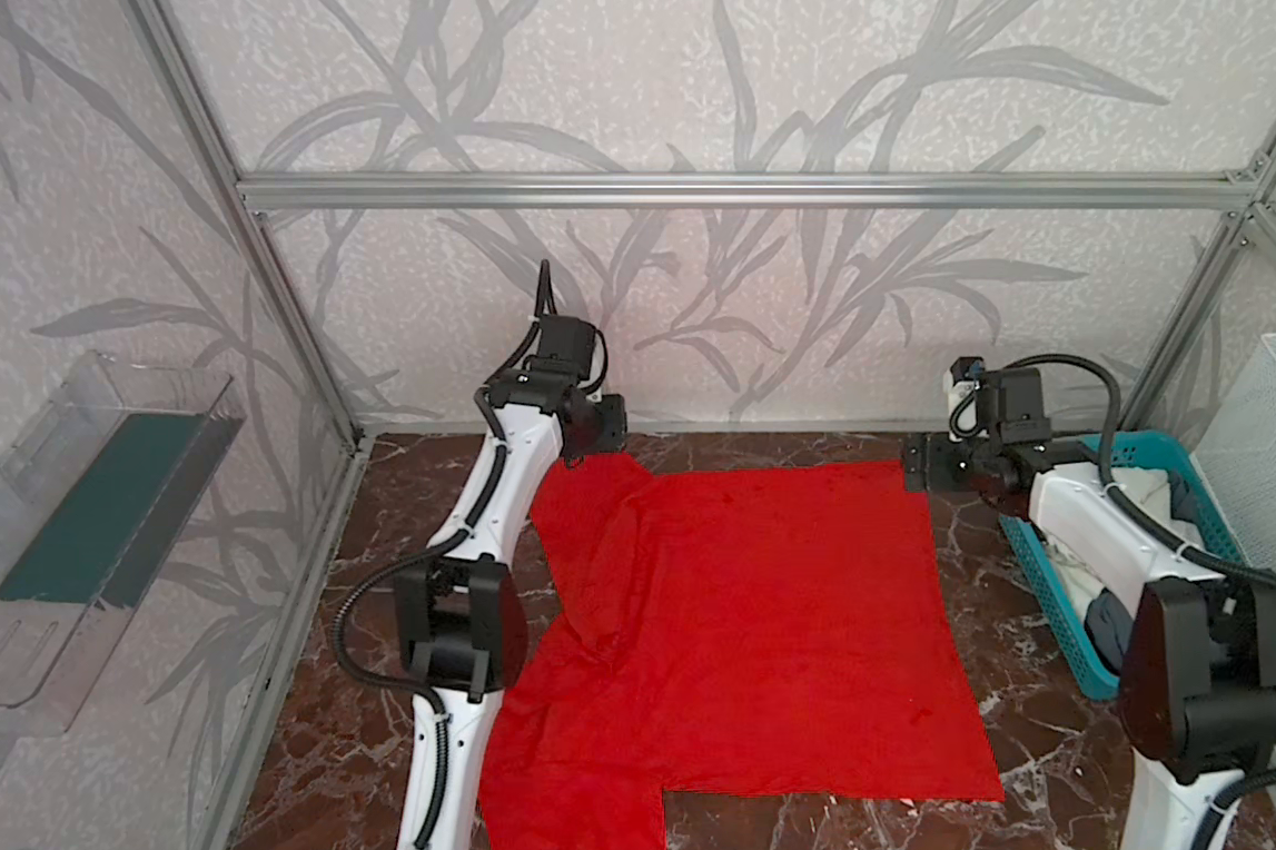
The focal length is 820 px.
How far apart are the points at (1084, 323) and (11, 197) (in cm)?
121.0
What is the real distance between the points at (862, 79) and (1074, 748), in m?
0.781
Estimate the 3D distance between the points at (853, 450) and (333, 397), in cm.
76.9
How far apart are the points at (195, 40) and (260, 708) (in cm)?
74.4
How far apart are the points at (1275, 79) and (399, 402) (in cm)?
118.7
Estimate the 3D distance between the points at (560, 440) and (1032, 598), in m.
0.640
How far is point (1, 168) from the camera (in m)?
0.674
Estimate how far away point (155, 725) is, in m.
0.856
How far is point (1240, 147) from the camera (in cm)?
95.5
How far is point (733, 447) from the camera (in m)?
1.232
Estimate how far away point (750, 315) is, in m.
1.145
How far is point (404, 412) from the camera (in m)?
1.253
